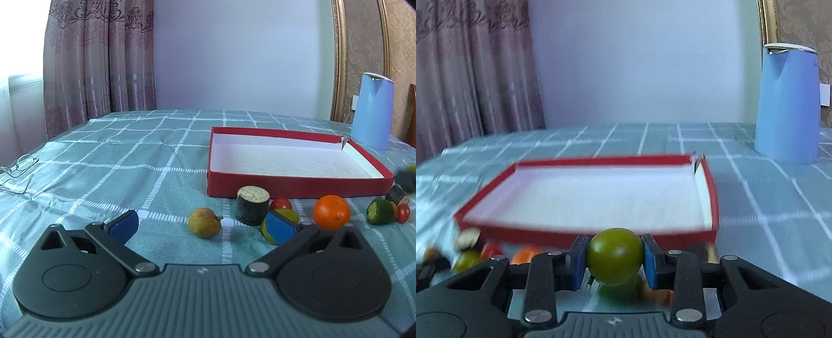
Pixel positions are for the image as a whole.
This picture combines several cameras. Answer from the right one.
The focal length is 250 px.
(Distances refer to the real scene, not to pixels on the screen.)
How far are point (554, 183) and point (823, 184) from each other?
0.46m

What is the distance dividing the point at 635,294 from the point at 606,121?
1.22m

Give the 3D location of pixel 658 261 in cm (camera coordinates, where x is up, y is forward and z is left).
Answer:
(-3.6, 9.5, -1.4)

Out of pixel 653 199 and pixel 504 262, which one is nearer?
pixel 504 262

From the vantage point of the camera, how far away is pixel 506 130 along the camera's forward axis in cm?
128.3

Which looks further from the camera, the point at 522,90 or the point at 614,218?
the point at 522,90

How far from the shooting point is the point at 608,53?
3.930 ft

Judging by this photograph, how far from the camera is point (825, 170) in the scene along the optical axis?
383mm

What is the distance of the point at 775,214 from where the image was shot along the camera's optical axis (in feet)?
0.94

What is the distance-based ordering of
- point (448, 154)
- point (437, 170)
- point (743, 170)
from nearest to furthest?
point (743, 170), point (437, 170), point (448, 154)

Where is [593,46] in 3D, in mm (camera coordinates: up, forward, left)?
(630, 1211, 151)

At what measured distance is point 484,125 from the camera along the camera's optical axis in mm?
1135

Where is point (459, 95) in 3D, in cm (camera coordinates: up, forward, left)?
(33.2, 93.7, 72.1)

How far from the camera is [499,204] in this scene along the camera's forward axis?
1.184ft

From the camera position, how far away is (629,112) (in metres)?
1.27

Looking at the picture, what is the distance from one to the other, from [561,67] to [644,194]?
1.20 m

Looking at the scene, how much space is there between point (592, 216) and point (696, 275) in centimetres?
25.2

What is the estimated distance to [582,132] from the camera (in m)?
0.72

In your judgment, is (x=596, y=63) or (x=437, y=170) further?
(x=596, y=63)

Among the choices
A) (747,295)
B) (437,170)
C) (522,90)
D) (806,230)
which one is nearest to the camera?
(747,295)

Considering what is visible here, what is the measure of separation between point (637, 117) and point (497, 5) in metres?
1.02

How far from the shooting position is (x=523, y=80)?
1374mm

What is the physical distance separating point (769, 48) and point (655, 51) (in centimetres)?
78.7
